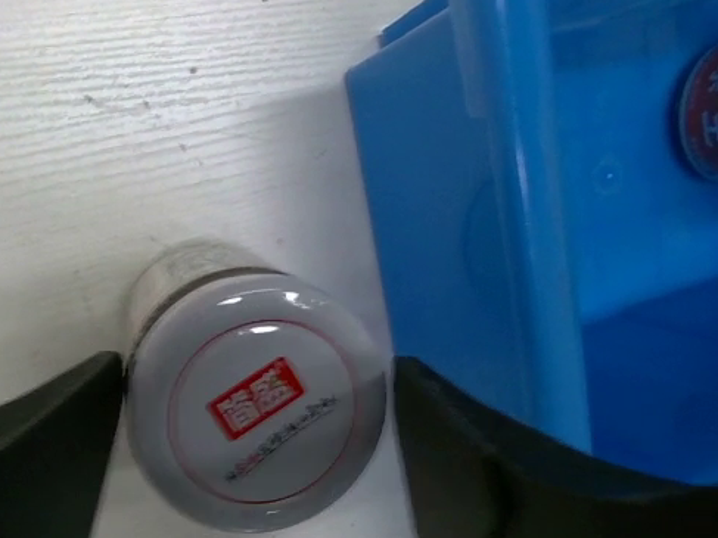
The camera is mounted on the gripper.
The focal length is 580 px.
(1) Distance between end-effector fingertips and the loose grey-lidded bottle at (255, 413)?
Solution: 20 millimeters
